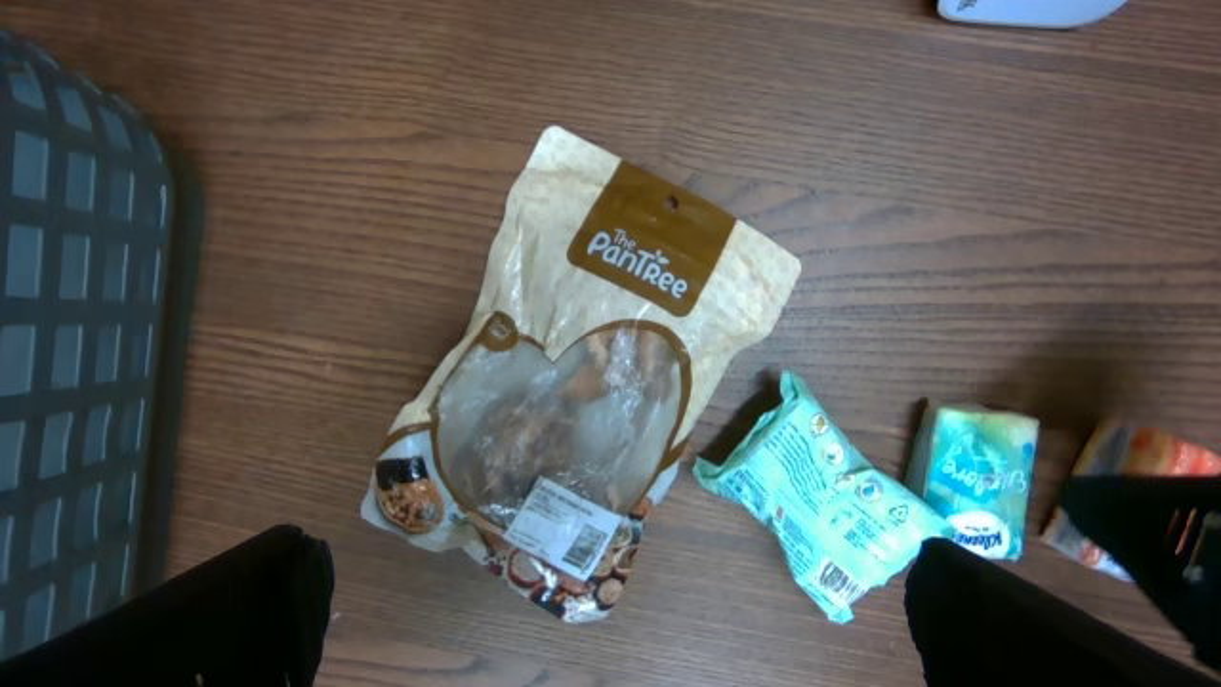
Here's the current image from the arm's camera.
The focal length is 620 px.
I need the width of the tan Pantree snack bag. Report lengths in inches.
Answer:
5.1
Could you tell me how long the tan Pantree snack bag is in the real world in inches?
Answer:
8.5
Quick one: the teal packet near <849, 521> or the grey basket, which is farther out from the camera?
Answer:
teal packet
